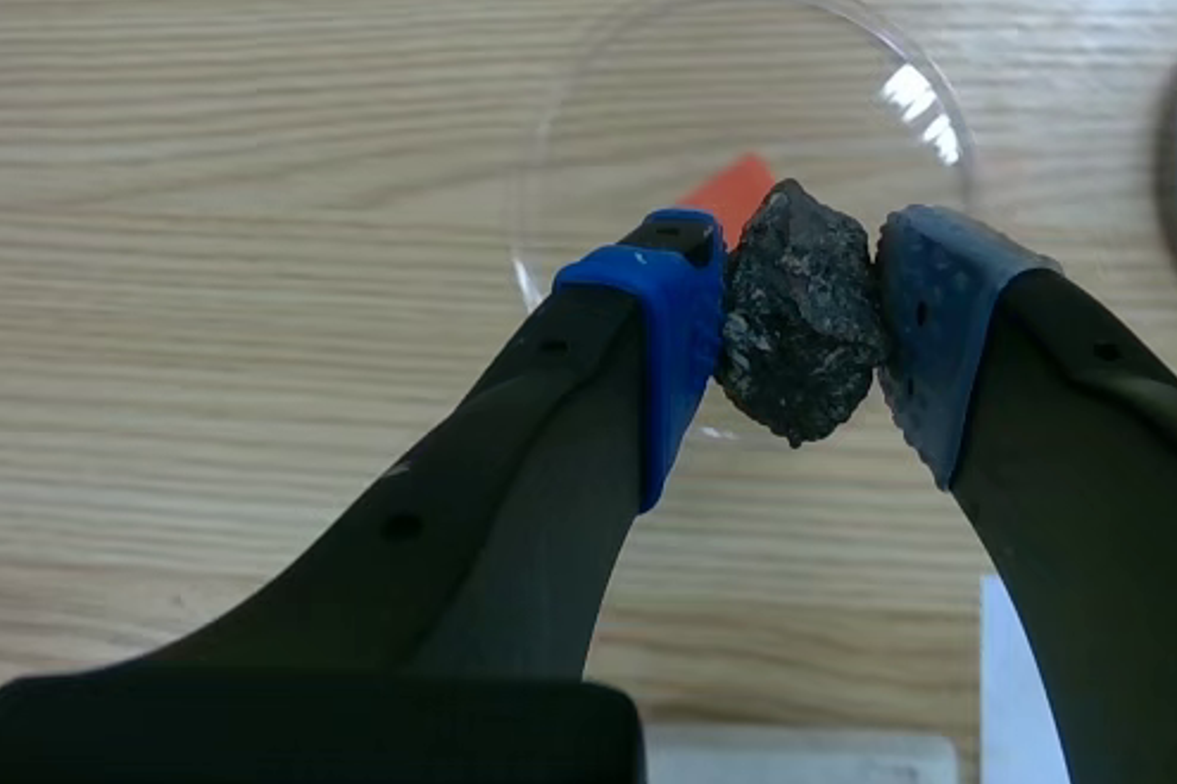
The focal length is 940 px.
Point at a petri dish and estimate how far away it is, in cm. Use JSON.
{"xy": [709, 77], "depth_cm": 19.1}
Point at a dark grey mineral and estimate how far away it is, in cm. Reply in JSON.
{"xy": [804, 343], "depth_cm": 13.6}
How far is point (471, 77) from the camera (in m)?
0.196
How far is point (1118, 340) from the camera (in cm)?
10.2
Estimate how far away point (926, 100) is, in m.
0.187
